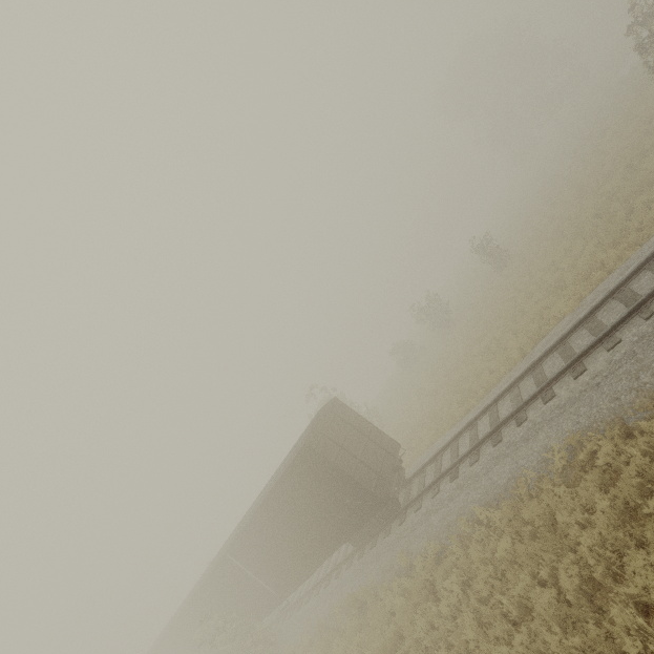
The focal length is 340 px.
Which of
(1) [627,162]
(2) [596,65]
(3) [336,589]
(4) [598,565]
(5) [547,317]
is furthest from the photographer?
(2) [596,65]

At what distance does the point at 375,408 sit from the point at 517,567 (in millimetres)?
21213

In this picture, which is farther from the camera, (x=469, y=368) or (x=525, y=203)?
(x=525, y=203)

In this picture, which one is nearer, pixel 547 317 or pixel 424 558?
pixel 424 558

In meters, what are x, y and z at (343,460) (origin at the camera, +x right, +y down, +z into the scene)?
(0.65, 5.11, 12.77)

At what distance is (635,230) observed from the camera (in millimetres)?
12068

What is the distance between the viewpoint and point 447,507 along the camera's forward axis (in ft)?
35.7

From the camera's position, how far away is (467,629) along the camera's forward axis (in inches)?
279

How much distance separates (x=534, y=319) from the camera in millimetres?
14494

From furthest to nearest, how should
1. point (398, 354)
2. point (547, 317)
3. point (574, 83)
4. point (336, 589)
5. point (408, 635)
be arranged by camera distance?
point (574, 83) > point (398, 354) > point (336, 589) > point (547, 317) > point (408, 635)

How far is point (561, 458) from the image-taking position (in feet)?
26.5

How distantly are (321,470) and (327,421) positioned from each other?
2011 mm

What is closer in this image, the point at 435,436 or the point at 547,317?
the point at 547,317

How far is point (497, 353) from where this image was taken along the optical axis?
1586 cm

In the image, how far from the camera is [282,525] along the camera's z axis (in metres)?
14.5

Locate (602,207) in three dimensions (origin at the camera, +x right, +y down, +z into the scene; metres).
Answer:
(12.73, -5.51, 15.52)
